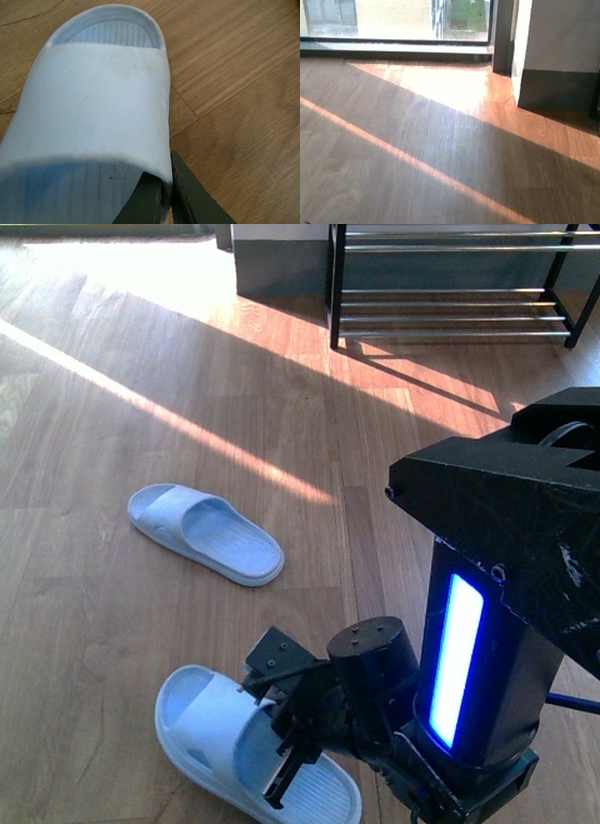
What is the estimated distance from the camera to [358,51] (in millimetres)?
1551

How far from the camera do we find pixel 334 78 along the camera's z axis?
1400 millimetres

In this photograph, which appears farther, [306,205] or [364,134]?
[364,134]

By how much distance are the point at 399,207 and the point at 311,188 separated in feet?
0.673

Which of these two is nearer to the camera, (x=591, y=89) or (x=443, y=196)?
(x=443, y=196)

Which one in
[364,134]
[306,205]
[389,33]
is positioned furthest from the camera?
[389,33]

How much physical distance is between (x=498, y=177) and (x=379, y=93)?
0.531 m

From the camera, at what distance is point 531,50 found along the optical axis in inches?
44.99

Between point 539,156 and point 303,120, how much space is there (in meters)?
0.631

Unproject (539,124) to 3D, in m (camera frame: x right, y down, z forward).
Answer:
(0.238, 0.034, 1.129)

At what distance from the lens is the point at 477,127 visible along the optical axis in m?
1.114

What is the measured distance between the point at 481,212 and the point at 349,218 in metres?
0.255

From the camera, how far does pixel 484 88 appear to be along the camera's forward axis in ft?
4.327

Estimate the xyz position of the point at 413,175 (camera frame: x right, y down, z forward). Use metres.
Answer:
(-0.079, 0.140, 0.927)

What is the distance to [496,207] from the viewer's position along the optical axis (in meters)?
0.833

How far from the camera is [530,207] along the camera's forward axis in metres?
0.832

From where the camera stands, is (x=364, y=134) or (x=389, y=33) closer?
(x=364, y=134)

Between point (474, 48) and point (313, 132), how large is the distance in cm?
68.5

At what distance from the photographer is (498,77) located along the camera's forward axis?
1399mm

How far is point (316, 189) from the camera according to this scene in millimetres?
890

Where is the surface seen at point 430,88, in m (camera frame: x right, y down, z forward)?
(-0.058, -0.068, 1.321)

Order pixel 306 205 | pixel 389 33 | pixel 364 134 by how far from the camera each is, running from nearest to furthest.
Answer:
pixel 306 205 → pixel 364 134 → pixel 389 33

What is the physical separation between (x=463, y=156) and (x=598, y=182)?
0.305 metres
